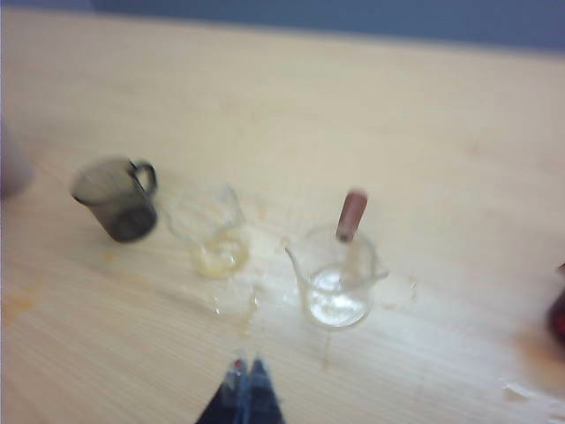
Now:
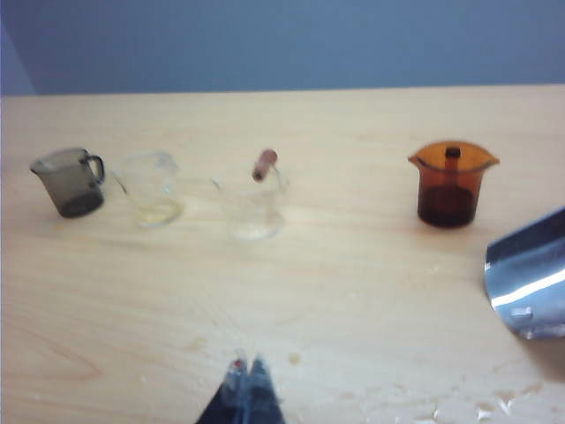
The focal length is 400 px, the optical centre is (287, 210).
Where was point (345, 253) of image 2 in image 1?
[450, 374]
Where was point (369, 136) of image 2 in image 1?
[481, 154]
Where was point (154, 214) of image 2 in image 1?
[215, 254]
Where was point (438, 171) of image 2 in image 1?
out of view
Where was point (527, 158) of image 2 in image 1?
out of view
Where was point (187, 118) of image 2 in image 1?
[248, 84]
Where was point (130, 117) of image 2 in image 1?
[181, 73]
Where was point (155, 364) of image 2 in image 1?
out of view
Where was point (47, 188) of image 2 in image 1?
[94, 215]
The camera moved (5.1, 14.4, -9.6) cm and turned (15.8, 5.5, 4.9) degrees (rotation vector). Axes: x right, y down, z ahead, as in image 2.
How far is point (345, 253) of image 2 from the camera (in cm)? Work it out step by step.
In image 1: (450, 374)
Lens distortion: small
Without the rotation = (450, 374) rotated by (-15.8, -5.5, -4.9) degrees = (449, 497)
Parallax in y = 497 - 253 = 244 px
Pixels from centre = 497 - 210 = 287 px
Depth = (focal length × move down - pixels from centre × move ahead) / parallax = (400 × 14.4 - 287 × (-9.6)) / 244 = (5760 - (-2755.2)) / 244 = 8515.2 / 244 = 34.9 cm
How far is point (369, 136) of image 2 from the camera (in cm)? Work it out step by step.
In image 1: (481, 154)
Lens distortion: small
Without the rotation = (481, 154) rotated by (-15.8, -5.5, -4.9) degrees = (434, 251)
Parallax in y = 251 - 136 = 115 px
Pixels from centre = 251 - 210 = 41 px
Depth = (focal length × move down - pixels from centre × move ahead) / parallax = (400 × 14.4 - 41 × (-9.6)) / 115 = (5760 - (-393.6)) / 115 = 6153.6 / 115 = 53.5 cm
